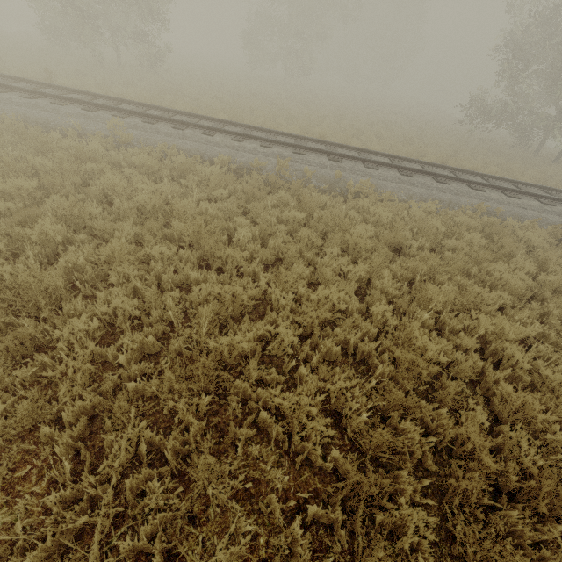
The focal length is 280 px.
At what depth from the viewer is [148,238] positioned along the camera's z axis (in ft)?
16.9

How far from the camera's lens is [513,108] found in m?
18.6

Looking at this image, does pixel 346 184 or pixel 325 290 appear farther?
pixel 346 184

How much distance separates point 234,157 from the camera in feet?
30.7

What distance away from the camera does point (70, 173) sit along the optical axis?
6.79 m

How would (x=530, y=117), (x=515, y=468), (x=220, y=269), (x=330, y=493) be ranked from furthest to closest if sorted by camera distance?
(x=530, y=117) → (x=220, y=269) → (x=515, y=468) → (x=330, y=493)

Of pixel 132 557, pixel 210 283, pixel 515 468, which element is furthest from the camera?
pixel 210 283

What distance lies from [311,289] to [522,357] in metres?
3.59

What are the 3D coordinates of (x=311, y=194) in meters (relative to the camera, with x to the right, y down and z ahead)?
(0.97, -2.77, 9.01)

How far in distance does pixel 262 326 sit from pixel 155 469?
83.3 inches

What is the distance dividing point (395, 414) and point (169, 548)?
8.76 feet

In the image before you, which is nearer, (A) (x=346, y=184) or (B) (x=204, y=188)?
(B) (x=204, y=188)

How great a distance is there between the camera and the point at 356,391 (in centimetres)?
364

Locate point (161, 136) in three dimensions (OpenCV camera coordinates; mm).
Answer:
(-4149, -5000, 9727)

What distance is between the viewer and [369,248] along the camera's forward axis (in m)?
6.24

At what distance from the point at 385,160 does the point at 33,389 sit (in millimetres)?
12925

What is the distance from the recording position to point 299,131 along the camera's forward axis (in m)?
13.8

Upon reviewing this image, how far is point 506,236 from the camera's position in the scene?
24.7 ft

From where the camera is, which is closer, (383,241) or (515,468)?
(515,468)

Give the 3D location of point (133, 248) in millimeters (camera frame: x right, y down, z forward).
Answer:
(-2590, -561, 4918)

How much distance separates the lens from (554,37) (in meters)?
17.4

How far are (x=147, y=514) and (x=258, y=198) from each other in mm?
6957
